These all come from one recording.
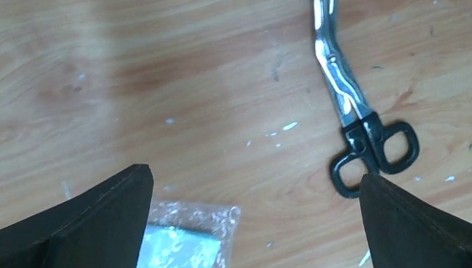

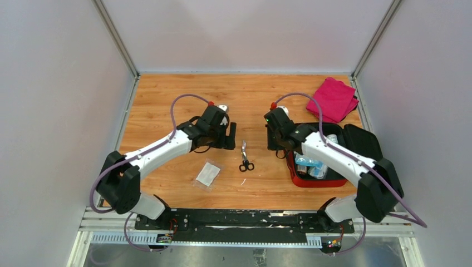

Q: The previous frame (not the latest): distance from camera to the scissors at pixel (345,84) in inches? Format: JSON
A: {"estimate_in": 9.6}
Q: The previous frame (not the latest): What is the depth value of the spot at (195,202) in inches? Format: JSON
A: {"estimate_in": 9.8}
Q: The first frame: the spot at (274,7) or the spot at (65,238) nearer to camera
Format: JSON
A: {"estimate": "spot at (65,238)"}
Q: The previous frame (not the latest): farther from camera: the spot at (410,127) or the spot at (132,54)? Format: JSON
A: {"estimate": "spot at (410,127)"}
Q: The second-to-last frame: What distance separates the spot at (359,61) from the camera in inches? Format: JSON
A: {"estimate_in": 9.6}
